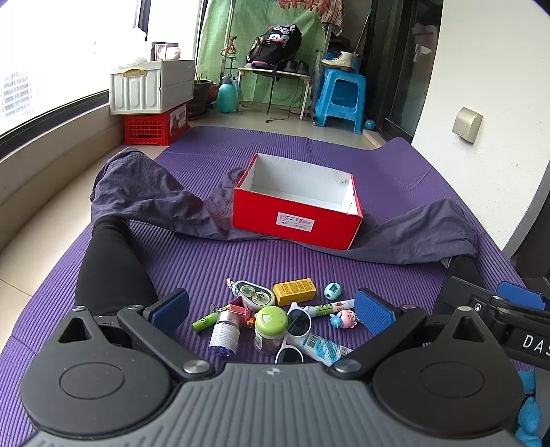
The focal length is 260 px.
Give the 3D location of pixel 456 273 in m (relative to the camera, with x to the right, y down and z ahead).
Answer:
(0.421, 0.103, 0.471)

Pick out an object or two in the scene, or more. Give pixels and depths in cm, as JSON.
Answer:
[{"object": "yellow rectangular carton", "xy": [295, 291], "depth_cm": 44.1}, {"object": "purple ribbed foam mat", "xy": [206, 261], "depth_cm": 50.9}]

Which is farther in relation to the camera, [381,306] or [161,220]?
[161,220]

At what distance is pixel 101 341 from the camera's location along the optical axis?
0.06m

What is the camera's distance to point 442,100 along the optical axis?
0.78 meters

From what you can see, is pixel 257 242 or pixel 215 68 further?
pixel 215 68

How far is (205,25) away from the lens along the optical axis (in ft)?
4.98

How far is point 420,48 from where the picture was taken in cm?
120.9

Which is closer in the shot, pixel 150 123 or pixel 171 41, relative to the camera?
pixel 150 123

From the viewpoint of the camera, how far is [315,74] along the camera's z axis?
1591 mm

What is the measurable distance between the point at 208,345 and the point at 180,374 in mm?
349

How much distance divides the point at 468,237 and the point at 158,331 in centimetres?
71.3

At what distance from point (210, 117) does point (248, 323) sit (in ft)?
4.72

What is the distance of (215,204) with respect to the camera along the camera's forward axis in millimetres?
666

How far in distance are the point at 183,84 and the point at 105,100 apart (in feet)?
1.27

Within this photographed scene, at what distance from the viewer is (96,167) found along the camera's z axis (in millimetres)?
807

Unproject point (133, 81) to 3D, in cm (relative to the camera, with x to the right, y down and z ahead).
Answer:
(-56.5, -60.1, 81.4)

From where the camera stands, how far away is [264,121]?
1529 millimetres
